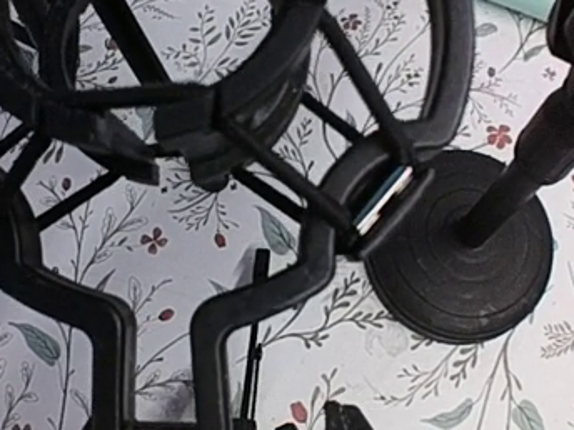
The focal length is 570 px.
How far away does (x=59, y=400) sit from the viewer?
0.270 metres

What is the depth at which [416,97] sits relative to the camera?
0.343 metres

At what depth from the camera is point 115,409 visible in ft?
0.250

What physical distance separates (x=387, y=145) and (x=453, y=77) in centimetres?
1.5

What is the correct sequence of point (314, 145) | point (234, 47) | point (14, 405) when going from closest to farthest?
point (14, 405), point (314, 145), point (234, 47)

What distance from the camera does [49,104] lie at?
7.2 cm

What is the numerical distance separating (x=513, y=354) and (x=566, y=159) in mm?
142

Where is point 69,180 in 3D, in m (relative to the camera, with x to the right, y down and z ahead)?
(-0.127, -0.018, 0.315)

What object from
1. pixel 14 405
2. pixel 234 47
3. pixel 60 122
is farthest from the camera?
pixel 234 47

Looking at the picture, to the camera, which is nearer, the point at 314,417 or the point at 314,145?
the point at 314,417

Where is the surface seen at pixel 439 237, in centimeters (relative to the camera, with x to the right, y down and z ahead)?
(8.0, 1.3, 29.2)

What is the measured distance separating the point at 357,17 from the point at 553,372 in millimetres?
253

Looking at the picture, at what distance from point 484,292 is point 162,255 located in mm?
172

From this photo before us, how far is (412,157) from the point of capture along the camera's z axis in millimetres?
77

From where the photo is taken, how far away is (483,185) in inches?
12.11

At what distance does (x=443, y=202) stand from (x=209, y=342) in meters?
0.244

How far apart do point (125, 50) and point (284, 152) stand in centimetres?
12.3

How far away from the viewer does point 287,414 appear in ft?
0.900

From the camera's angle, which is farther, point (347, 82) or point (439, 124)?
point (347, 82)

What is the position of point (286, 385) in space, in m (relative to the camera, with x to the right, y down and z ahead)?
(0.001, 0.086, 0.279)

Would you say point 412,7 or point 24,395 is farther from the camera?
point 412,7

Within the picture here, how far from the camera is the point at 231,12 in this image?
36.3 cm

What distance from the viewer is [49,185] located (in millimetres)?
312
